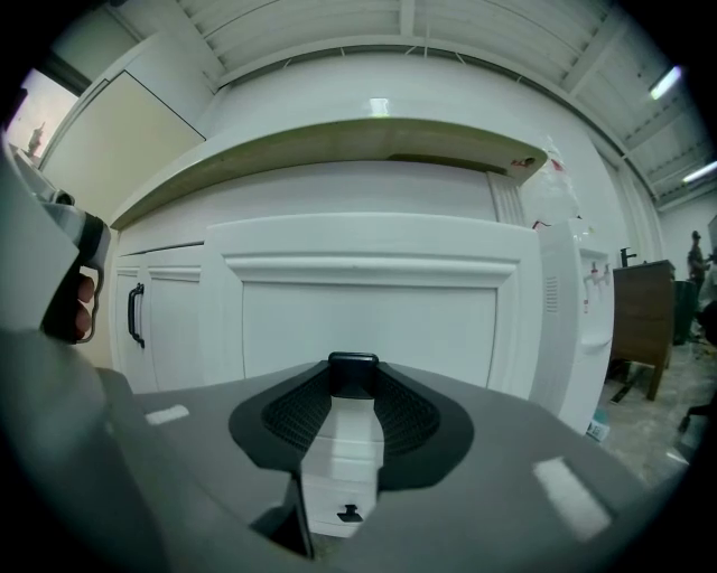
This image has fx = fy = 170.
Query: I need the actual distance from the spot at (295, 341) to the spot at (407, 315), not the on-screen one.
Result: 91 millimeters
Query: Give the depth of the panel at (369, 318) relative to the camera.
Result: 125 millimeters
Query: Find the distance between the spot at (295, 341) and the camera.
Result: 127 millimeters
Query: The spot at (317, 310) is how far from the panel at (369, 318)?
Result: 40 millimeters
Query: Is the spot at (296, 323) less than 200 millimeters away from where the picture was taken? Return a boolean.
Result: true
Query: How far away does the spot at (495, 379) sit from the point where this was shot?
Result: 114 millimeters
Query: depth from camera for the spot at (317, 310)
Result: 127 millimeters
